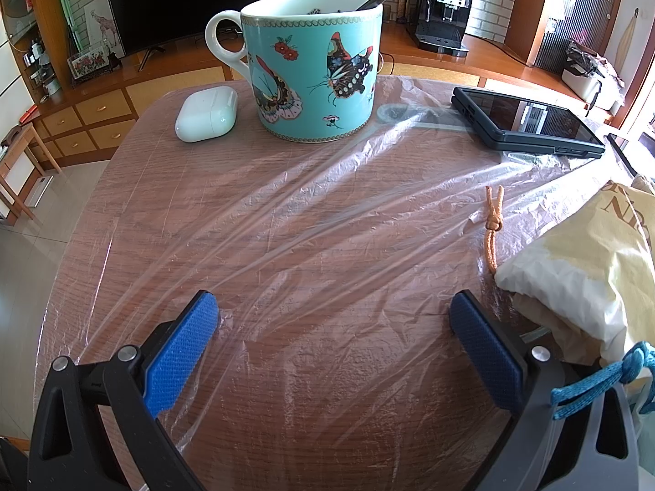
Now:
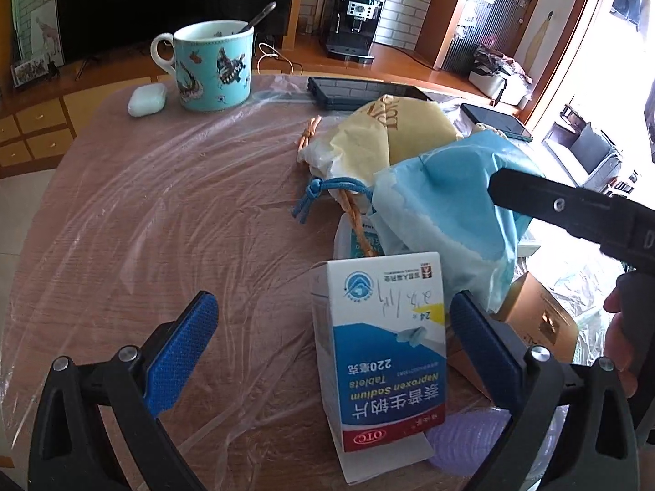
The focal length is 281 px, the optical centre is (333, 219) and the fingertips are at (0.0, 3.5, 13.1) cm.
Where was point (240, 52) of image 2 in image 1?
[366, 43]
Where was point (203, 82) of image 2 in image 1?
[301, 92]
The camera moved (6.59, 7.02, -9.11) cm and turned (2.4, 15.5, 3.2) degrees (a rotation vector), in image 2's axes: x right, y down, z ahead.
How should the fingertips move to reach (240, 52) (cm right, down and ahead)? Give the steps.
Same point in image 1: (366, 43)
Lens distortion: too large to triangulate
Depth by eye ≈ 22.1 cm
Right of the camera ≈ -8.8 cm
Down from the camera ≈ -15.8 cm
Offset = (right, down, depth) − fingertips = (-8.8, -15.8, 22.1) − (0.0, 3.5, 13.1) = (-8.8, -19.3, 9.0) cm
Between the fingers? no
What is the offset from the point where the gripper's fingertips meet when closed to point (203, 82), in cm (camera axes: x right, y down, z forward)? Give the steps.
Same point in image 1: (301, 92)
Lens distortion: too large to triangulate
Depth by eye ≈ 22.3 cm
Right of the camera ≈ -12.3 cm
Down from the camera ≈ -13.0 cm
Offset = (right, down, depth) − fingertips = (-12.3, -13.0, 22.3) − (0.0, 3.5, 13.1) = (-12.3, -16.5, 9.2) cm
Between the fingers? no
